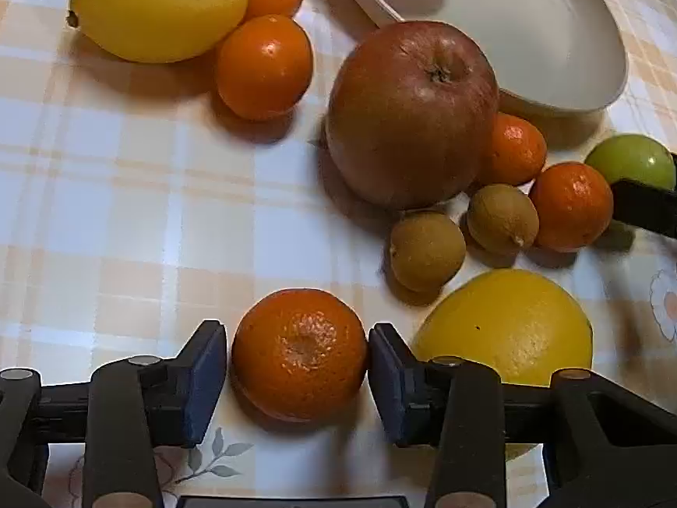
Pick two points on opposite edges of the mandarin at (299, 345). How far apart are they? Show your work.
True span: about 3.6 cm
Edges: (293, 423), (304, 289)
Apparent span = sqrt((304 - 293)^2 + (423 - 289)^2) = 134 px
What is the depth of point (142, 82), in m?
0.211
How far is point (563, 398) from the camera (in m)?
0.086
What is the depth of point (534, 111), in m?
0.246
